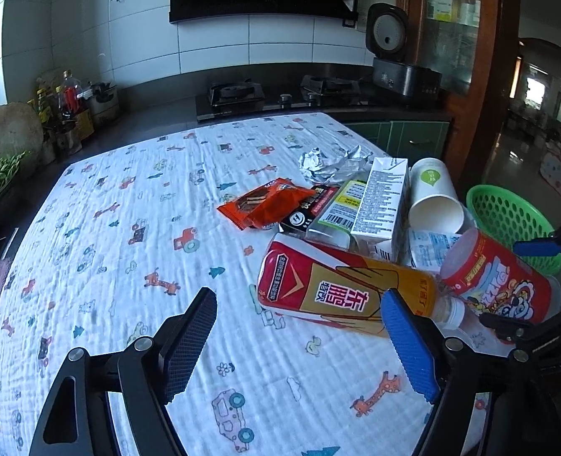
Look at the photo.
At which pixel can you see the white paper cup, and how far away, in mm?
x=435, y=200, 233 mm

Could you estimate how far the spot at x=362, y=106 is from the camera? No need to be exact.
867 mm.

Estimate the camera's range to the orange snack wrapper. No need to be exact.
300 mm.

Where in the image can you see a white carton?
x=381, y=204

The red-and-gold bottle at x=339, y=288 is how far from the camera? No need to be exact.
185 mm.

